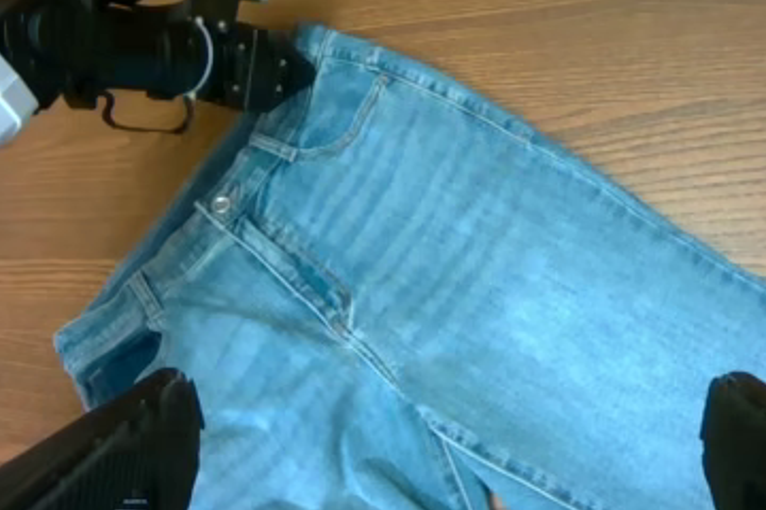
The distance separating the denim seen at (452, 330) from the fingertips is 437mm.
